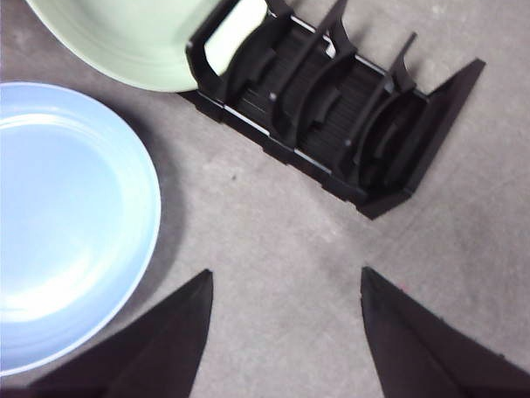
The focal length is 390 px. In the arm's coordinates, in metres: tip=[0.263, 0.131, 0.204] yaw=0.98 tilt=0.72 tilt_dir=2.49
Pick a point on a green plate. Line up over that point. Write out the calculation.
Green plate: pixel (123, 26)
Where the gripper would land: (270, 309)
Error right in the image ≈ -0.110 m
Error up in the image ≈ 0.186 m
Image right, in the arm's axes = (cos(yaw), sin(yaw)) = (cos(0.98), sin(0.98)) = (0.557, 0.830)
Image up, in the arm's axes = (-sin(yaw), cos(yaw)) = (-0.830, 0.557)
Move = error right * image right + error up * image up = -0.110 * (0.557, 0.830) + 0.186 * (-0.830, 0.557) = (-0.216, 0.012) m
Target = tip + move = (0.263, 0.131) + (-0.216, 0.012) = (0.047, 0.143) m
Distance to move = sqrt((-0.216)^2 + 0.012^2) = 0.216 m
Lined up before moving (within 0.02 m)? 0.216 >= 0.02, so no
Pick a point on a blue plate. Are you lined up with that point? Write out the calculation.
Blue plate: pixel (65, 224)
Where the gripper would land: (270, 309)
Error right in the image ≈ -0.150 m
Error up in the image ≈ 0.057 m
Image right, in the arm's axes = (cos(yaw), sin(yaw)) = (cos(0.98), sin(0.98)) = (0.557, 0.830)
Image up, in the arm's axes = (-sin(yaw), cos(yaw)) = (-0.830, 0.557)
Move = error right * image right + error up * image up = -0.150 * (0.557, 0.830) + 0.057 * (-0.830, 0.557) = (-0.131, -0.093) m
Target = tip + move = (0.263, 0.131) + (-0.131, -0.093) = (0.132, 0.038) m
Distance to move = sqrt((-0.131)^2 + (-0.093)^2) = 0.161 m
Lined up (within 0.02 m)? 0.161 >= 0.02, so no
